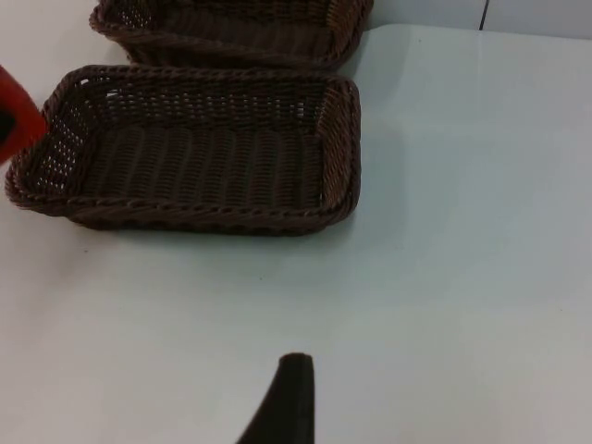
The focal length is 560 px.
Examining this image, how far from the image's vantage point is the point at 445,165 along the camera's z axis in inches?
21.99

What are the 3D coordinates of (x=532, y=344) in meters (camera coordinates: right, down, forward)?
(0.180, 0.081, 0.430)

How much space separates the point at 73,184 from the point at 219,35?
284 mm

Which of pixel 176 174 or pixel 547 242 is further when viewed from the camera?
pixel 176 174

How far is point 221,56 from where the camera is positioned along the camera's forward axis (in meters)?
0.579

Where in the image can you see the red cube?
[14,116]

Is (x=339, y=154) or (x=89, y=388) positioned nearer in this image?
(x=89, y=388)

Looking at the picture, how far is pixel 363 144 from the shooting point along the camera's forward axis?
1.907 ft

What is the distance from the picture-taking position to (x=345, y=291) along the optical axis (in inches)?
18.31

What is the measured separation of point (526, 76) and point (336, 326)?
0.401 metres

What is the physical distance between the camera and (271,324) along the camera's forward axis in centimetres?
44.7

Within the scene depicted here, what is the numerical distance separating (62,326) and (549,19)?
0.639 m

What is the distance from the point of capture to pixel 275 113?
0.570m

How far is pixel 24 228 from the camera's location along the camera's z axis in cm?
51.9

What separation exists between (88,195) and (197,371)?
8.20 inches

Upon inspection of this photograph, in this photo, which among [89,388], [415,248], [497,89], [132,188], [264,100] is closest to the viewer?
[89,388]

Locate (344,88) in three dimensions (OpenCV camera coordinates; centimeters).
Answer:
(4.7, -14.3, 53.8)

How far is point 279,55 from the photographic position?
0.570 metres
